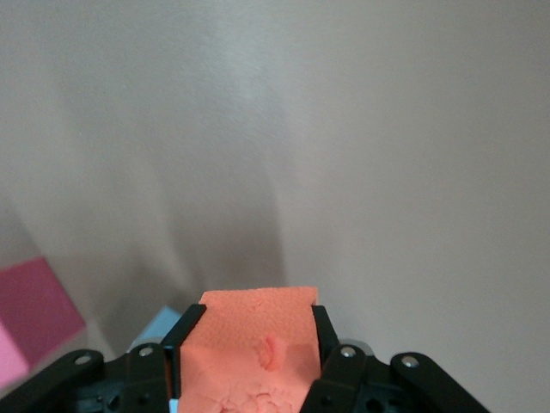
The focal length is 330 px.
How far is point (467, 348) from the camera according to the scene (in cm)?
25.7

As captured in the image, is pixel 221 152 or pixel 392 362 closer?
pixel 392 362

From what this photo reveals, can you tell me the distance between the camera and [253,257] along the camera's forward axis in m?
0.241

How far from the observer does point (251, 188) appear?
23.7 centimetres

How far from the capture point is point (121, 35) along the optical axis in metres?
0.223

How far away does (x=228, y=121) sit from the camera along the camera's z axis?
23.2 centimetres

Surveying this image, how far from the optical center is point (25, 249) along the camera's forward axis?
0.232 meters

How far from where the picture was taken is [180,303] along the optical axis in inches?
9.50

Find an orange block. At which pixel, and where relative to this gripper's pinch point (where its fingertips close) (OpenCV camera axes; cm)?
(253, 343), offset (0.1, -1.0, -3.5)

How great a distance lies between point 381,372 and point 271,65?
0.652 ft

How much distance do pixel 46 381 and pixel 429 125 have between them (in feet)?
0.831

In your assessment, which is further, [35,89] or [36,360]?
[35,89]

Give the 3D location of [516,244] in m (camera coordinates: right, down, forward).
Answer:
(0.182, 0.026, 0.251)

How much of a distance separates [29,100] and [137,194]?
0.095 metres

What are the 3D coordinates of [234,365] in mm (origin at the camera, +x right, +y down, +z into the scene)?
(-16, 59, 125)

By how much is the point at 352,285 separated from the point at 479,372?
12.5cm

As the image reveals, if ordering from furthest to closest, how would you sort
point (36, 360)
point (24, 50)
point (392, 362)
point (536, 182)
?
point (536, 182), point (24, 50), point (36, 360), point (392, 362)

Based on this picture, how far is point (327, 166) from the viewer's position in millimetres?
238
